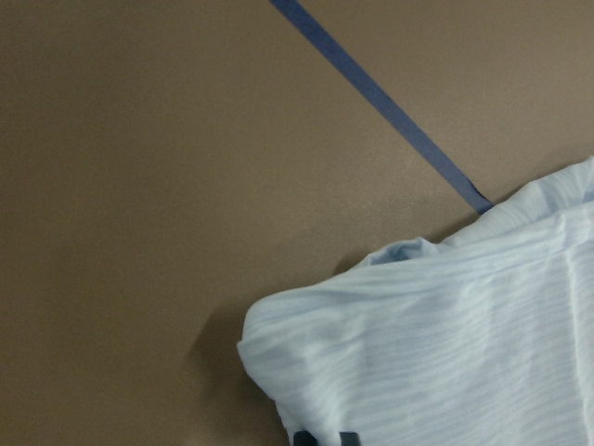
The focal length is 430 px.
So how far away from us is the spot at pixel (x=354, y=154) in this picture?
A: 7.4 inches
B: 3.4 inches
A

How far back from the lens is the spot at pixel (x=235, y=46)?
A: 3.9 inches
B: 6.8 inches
B

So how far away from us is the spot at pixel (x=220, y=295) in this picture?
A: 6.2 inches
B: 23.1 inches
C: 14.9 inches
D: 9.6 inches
A

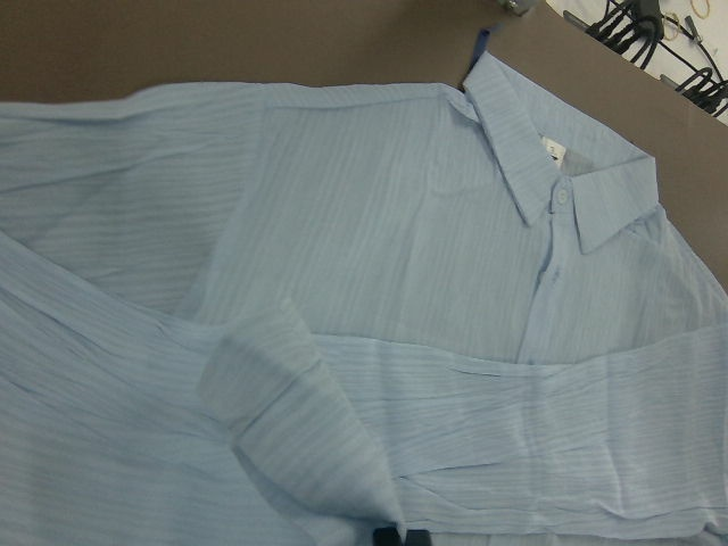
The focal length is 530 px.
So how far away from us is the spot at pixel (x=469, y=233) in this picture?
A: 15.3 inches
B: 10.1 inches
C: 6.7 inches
A

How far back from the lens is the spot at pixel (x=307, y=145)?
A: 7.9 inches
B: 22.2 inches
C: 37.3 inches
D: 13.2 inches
D

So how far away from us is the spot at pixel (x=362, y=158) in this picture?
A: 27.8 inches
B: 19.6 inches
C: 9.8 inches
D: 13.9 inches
D

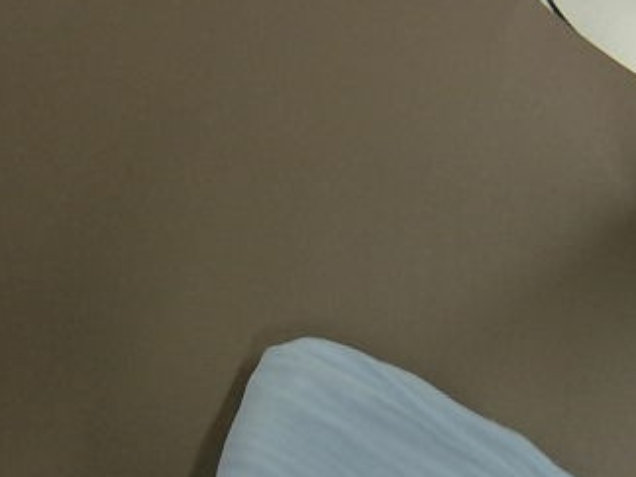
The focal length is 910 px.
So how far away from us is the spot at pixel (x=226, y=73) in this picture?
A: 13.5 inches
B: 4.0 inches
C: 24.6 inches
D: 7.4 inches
A

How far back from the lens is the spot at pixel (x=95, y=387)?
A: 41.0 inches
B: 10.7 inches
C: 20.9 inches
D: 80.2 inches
B

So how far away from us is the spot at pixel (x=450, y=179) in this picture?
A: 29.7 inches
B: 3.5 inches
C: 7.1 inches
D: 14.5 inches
D

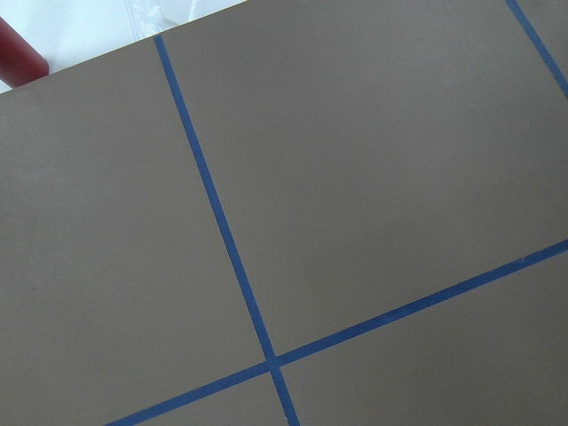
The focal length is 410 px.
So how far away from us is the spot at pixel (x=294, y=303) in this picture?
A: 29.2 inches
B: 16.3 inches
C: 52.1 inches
B

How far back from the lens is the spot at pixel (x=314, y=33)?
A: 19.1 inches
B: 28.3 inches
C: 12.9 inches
A

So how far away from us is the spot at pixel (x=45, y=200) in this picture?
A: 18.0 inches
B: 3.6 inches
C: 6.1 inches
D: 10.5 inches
A

